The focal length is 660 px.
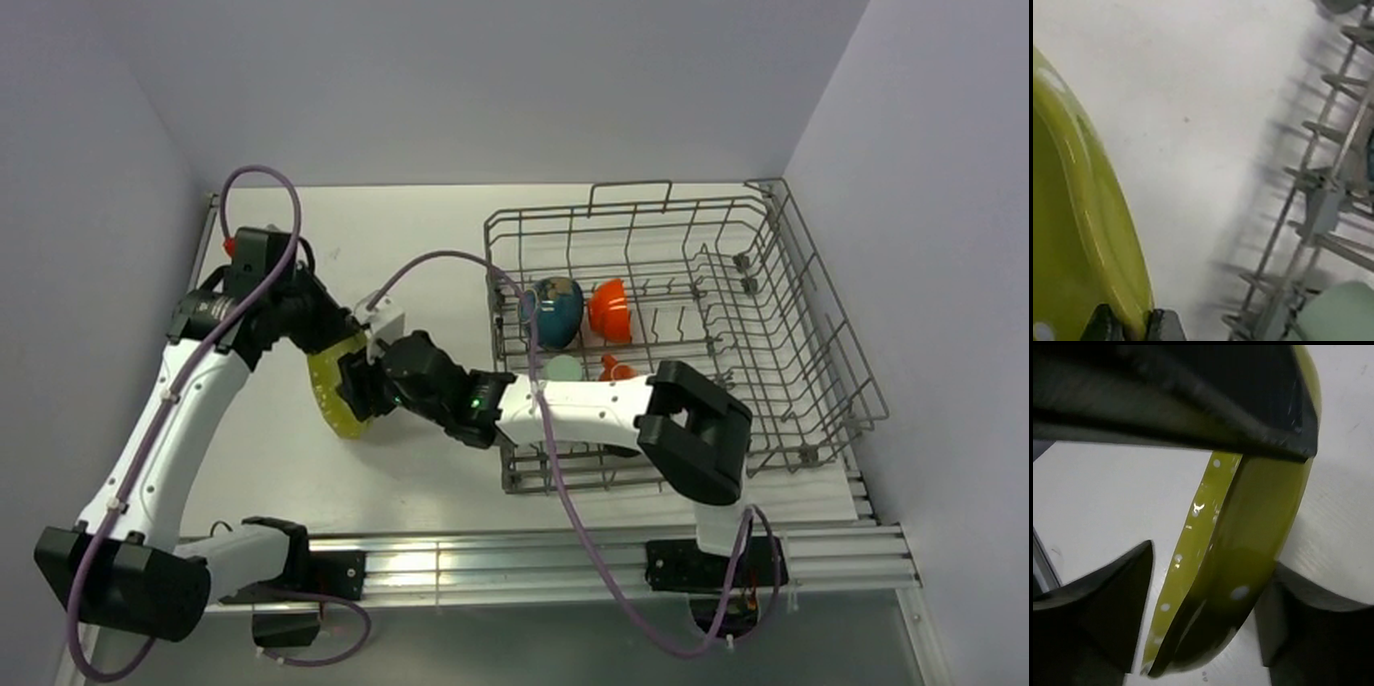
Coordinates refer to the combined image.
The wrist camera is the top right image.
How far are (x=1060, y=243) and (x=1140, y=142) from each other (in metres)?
0.22

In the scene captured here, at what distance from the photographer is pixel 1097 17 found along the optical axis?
1.141ft

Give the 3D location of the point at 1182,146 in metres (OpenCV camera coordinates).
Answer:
(-0.013, -0.014, 0.398)

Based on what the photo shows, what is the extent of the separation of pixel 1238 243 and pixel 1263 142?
7.0cm

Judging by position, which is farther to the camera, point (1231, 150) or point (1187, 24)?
point (1231, 150)

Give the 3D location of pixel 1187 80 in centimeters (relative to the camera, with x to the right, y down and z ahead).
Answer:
(-1.0, -5.1, 38.8)

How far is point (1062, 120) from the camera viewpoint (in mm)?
143

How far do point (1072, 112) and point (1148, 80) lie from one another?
0.754ft

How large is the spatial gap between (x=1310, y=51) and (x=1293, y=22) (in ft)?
0.08

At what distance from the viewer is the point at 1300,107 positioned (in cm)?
44.2

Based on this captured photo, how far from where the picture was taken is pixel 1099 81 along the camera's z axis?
0.36 m

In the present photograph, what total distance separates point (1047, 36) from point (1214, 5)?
101 mm

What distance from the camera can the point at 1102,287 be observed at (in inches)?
5.50

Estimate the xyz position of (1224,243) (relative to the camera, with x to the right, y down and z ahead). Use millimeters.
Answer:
(14, 49, 438)

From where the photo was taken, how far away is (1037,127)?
0.514 feet

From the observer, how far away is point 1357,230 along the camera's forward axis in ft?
1.64

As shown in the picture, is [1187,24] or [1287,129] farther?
[1287,129]

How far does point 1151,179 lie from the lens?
1.290 ft

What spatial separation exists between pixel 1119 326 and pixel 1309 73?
335mm

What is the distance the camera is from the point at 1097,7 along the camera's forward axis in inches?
13.64
